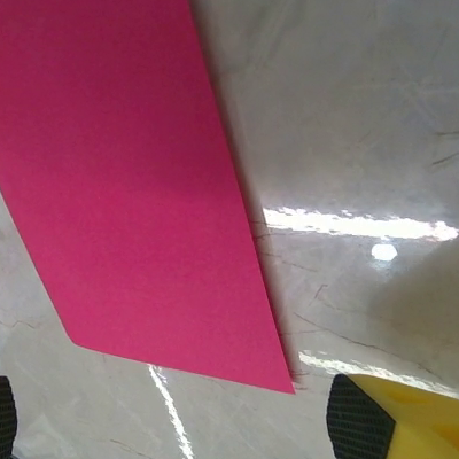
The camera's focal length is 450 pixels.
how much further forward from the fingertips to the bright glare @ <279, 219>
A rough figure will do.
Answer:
Close to 2 centimetres.
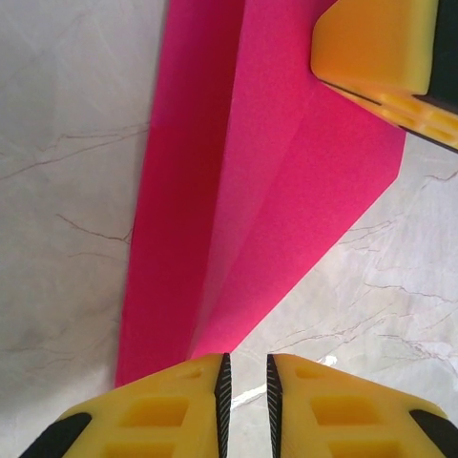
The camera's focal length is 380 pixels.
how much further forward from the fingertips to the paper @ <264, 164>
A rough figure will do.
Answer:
Close to 3 centimetres.
